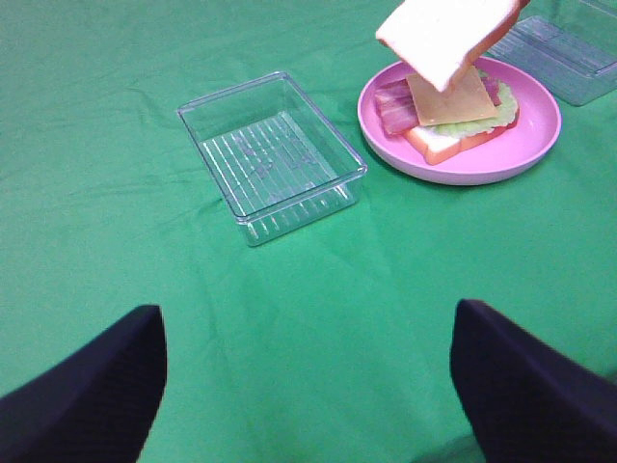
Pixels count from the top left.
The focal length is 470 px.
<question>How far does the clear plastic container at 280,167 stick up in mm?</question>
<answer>50 millimeters</answer>
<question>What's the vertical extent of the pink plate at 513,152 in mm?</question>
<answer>31 millimeters</answer>
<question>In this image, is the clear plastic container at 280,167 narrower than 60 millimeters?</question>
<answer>No</answer>
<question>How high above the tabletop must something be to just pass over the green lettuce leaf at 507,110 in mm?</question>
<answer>29 millimeters</answer>
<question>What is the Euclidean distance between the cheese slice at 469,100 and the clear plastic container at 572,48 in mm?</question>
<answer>221 millimeters</answer>
